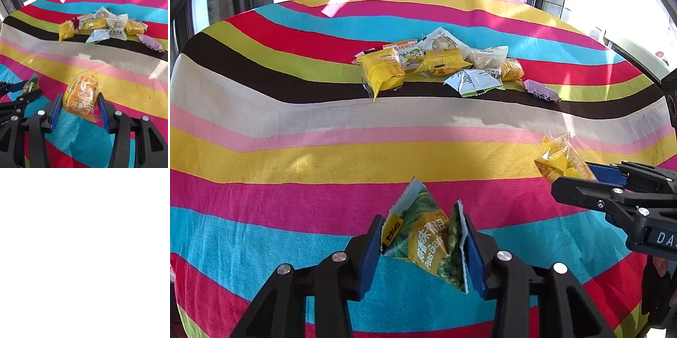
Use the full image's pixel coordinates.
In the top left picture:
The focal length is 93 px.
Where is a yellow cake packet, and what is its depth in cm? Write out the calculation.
Pixel: (82, 95)
Edge pixels: (64, 96), (98, 96)
Size in the image = 98 − 64 = 34 px
Real size ≈ 4.2 cm
Distance = focal length × real size / size in the image = 93 × 4.2 / 34 = 11.5 cm
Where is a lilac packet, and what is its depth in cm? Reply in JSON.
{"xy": [150, 43], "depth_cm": 16.6}
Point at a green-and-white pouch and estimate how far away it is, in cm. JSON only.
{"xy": [98, 36], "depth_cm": 20.5}
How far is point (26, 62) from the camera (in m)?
0.281
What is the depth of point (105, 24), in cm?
22.5
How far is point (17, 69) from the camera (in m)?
0.271
